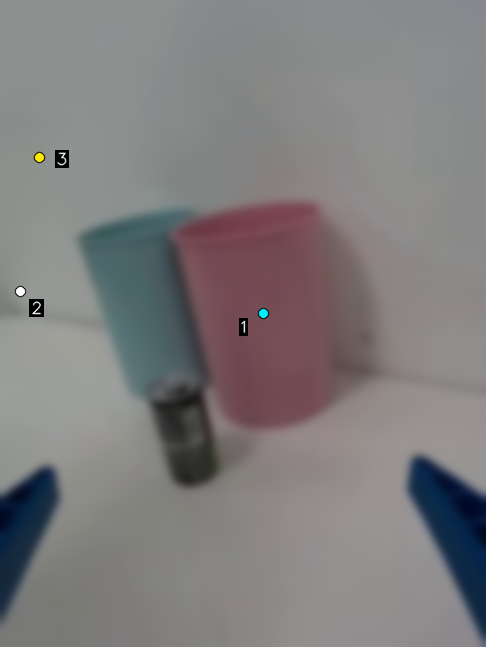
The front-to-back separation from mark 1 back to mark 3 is 34.3 centimetres.
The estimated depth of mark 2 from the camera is 106.5 centimetres.
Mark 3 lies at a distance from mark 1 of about 57.8 centimetres.
